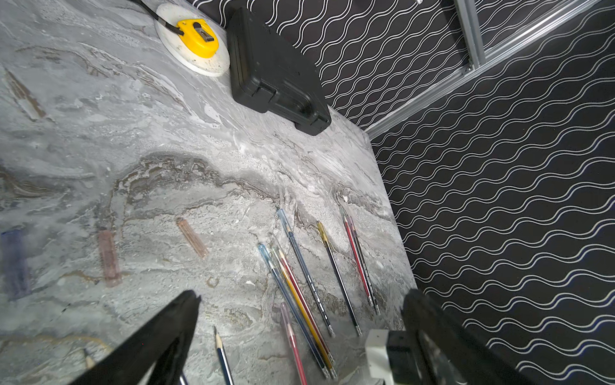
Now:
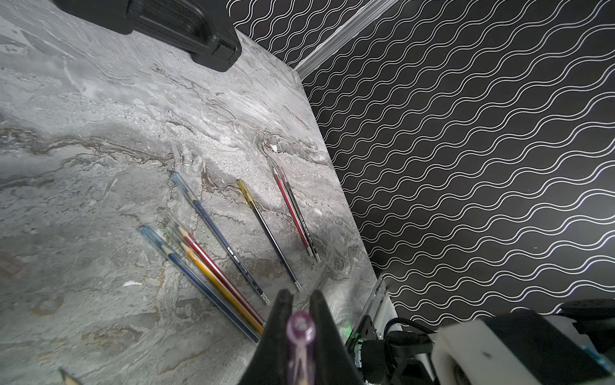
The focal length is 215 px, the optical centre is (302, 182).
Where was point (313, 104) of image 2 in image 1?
[380, 162]
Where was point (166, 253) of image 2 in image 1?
[270, 267]
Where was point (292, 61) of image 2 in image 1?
[363, 124]
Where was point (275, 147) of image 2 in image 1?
[346, 198]
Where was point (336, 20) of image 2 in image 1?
[408, 94]
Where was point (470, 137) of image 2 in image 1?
[561, 215]
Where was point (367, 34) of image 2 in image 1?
[438, 106]
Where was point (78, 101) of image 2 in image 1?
[237, 155]
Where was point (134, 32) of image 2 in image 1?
[267, 111]
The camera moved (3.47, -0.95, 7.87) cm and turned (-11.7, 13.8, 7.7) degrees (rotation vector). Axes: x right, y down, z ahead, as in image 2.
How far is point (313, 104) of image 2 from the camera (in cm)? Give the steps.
Match in image 1: (380, 162)
Lens distortion: small
Corrected for the turn = (380, 162) rotated by (11.7, -13.8, -7.7) degrees = (321, 112)
Parallax in x = 321 - 313 = 8 px, too small to triangulate
Depth by eye ~ 81.3 cm
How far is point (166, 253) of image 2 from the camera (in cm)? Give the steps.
Match in image 1: (270, 267)
Lens distortion: small
Corrected for the turn = (270, 267) rotated by (11.7, -13.8, -7.7) degrees = (227, 230)
Parallax in x = 227 - 166 = 61 px
Pixels from centre = 227 - 302 = -75 px
Depth = (focal length * move right - pixels from centre * move ahead) / parallax = (215 * 3.47 - (-75) * 7.87) / 61 = (746.05 - (-590.25)) / 61 = 1336.3 / 61 = 21.9 cm
